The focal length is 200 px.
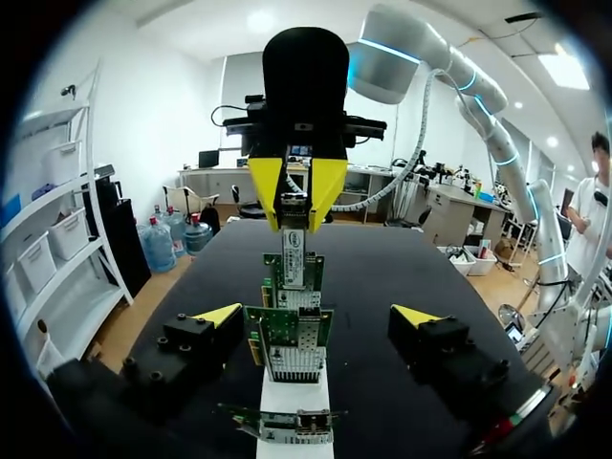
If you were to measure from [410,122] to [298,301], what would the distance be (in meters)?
3.20

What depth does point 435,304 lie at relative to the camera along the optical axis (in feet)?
1.11

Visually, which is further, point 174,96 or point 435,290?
point 174,96

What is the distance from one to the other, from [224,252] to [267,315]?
0.39 metres

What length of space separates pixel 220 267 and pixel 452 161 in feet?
11.25

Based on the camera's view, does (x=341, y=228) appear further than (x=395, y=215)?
No

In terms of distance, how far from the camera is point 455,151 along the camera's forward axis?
2.46 metres

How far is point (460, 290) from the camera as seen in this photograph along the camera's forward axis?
1.233ft

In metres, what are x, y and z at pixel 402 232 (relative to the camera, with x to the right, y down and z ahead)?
(0.299, -0.004, 0.652)

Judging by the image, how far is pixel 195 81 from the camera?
1.92m

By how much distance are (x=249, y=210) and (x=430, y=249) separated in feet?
5.74

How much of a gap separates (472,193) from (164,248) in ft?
11.61

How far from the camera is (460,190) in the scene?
6.779ft

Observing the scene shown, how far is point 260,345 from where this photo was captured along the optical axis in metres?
0.15

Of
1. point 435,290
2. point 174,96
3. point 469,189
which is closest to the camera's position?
point 435,290

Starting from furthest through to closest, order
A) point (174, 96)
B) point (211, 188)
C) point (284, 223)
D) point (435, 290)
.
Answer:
point (211, 188)
point (174, 96)
point (435, 290)
point (284, 223)

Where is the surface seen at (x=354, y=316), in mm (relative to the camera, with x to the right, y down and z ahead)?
(66, 142, 319)

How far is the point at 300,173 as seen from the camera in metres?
2.17

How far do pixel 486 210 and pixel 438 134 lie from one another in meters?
1.46

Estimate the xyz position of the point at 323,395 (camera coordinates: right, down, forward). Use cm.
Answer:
(1.0, 19.5, 18.5)

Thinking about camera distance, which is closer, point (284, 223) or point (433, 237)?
point (284, 223)

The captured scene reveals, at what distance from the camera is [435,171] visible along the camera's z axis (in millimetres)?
1767

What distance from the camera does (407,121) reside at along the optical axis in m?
2.47
